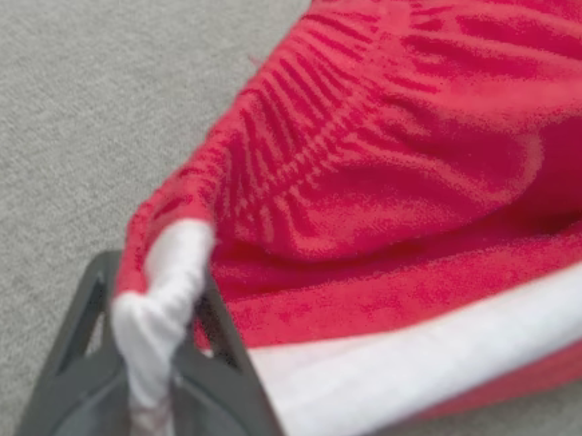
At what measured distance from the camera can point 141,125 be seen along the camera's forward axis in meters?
0.195

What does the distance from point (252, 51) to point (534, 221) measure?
133mm

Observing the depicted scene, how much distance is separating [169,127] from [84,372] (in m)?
0.130

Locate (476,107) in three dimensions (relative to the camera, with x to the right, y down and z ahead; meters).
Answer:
(0.031, -0.019, 0.120)

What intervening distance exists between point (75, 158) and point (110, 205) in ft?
0.070

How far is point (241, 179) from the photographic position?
121mm

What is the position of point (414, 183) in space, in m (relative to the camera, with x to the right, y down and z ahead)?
(0.021, -0.006, 0.123)

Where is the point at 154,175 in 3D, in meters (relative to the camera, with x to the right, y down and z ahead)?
(-0.037, -0.012, 0.179)

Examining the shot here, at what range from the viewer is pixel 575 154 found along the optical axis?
128 millimetres

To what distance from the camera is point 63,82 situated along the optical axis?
202 mm

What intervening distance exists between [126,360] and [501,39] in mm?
93

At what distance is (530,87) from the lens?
0.125 m

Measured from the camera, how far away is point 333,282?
0.127m

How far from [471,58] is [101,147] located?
102 mm

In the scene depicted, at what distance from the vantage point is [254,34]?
254 millimetres

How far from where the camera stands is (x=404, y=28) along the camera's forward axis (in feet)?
0.445

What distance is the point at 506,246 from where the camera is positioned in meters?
0.140
